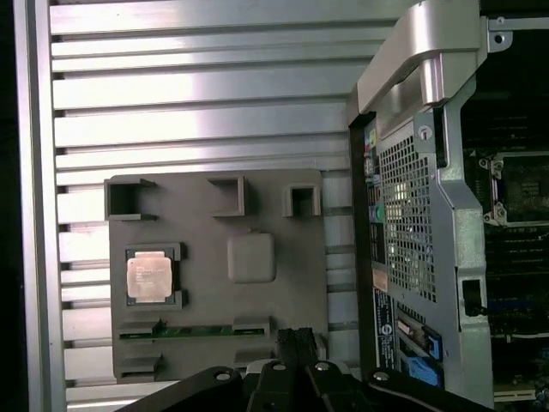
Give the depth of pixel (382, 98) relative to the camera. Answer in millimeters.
264
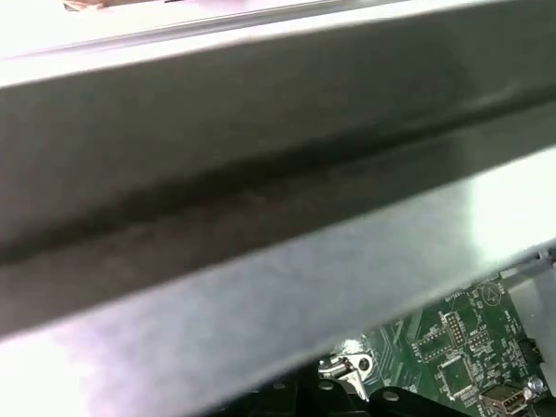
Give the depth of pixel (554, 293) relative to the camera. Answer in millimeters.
229
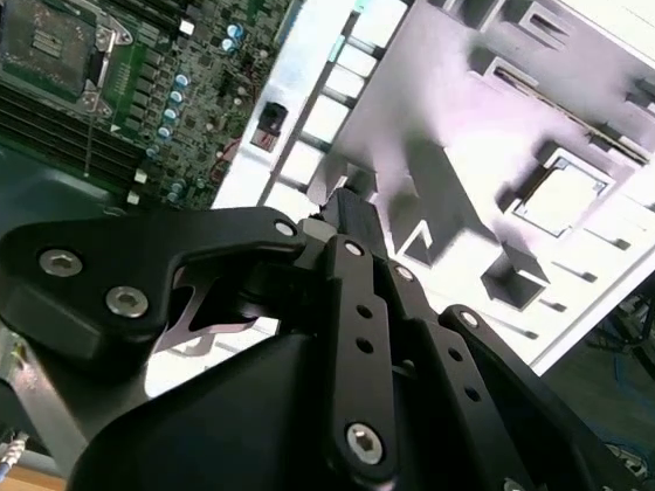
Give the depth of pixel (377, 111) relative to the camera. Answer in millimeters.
344
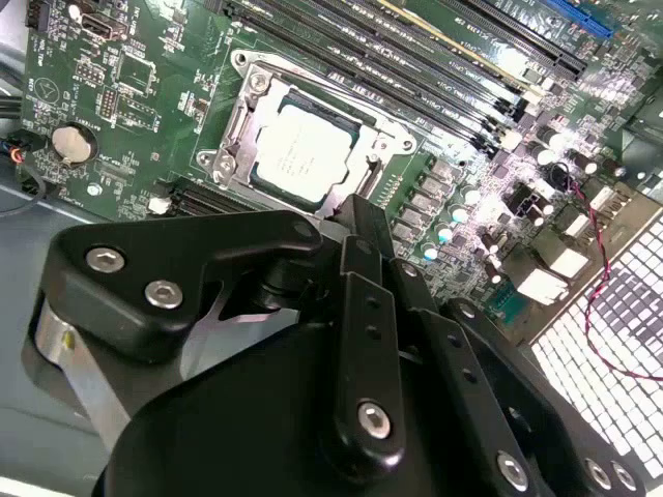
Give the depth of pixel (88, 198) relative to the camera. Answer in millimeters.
240
